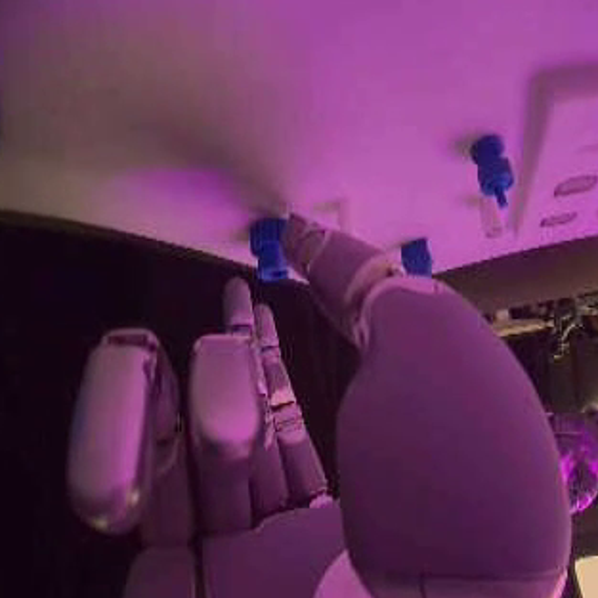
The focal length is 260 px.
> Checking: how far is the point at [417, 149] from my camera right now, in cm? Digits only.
8.5
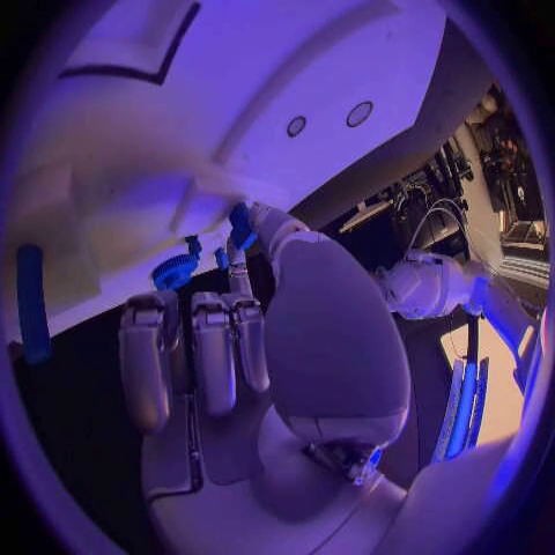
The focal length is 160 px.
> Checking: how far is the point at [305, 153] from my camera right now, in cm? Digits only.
10.4
